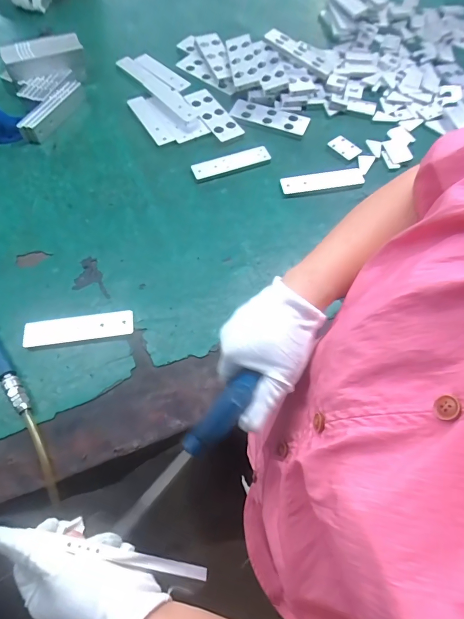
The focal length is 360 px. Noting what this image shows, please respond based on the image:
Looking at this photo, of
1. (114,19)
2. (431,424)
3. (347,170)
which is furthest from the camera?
(114,19)

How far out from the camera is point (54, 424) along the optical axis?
1.585 ft

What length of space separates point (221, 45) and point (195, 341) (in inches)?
28.06

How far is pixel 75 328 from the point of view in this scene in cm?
53.7

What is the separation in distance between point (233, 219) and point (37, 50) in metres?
0.520

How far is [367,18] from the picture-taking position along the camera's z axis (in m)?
0.823

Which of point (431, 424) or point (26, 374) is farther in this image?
point (26, 374)

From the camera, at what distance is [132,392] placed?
507mm

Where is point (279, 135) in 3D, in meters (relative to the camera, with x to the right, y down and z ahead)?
(0.097, -0.354, 0.738)

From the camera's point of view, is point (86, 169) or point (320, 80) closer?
point (86, 169)

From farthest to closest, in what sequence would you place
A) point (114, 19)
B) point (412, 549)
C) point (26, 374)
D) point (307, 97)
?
point (114, 19) > point (307, 97) > point (26, 374) > point (412, 549)

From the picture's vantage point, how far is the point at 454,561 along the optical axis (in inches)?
6.15

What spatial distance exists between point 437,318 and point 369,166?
0.612m

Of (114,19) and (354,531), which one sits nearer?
(354,531)

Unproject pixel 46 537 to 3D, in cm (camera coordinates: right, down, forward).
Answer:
(-14.4, 17.7, 28.2)

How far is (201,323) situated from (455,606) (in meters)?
0.446

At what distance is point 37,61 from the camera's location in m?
0.724

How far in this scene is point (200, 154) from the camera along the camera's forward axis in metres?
0.704

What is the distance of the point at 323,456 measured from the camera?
0.723 feet

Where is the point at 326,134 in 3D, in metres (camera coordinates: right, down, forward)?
(0.192, -0.357, 0.740)

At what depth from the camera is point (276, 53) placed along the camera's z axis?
2.552 ft

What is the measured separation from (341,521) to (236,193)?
58.2 cm

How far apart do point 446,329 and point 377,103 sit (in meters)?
0.752
